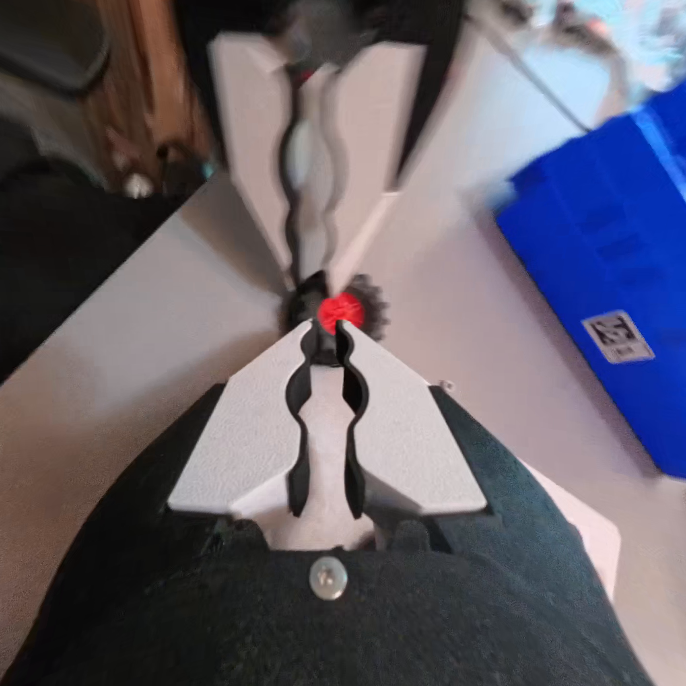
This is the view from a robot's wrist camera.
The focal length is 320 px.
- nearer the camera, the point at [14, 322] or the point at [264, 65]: The point at [264, 65].
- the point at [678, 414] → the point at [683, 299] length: 0.094 metres.
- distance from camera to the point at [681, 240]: 0.199 metres.
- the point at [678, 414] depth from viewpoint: 0.249 metres.
